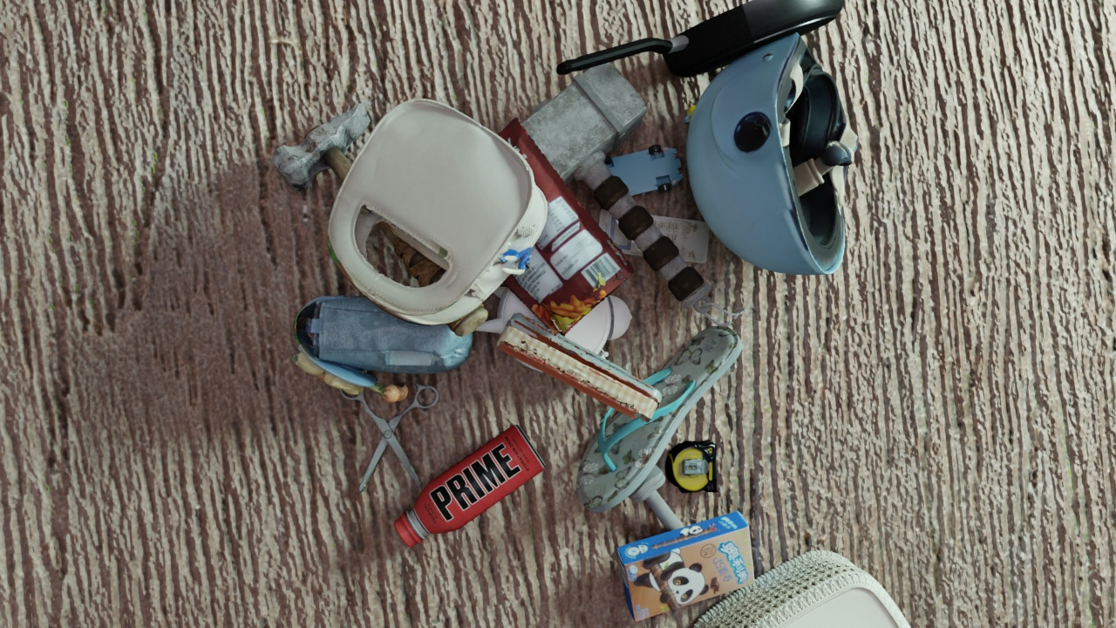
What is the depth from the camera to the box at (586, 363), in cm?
84.7
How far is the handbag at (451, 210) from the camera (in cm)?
79.8
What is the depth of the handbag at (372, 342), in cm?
87.3
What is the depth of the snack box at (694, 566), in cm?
92.2
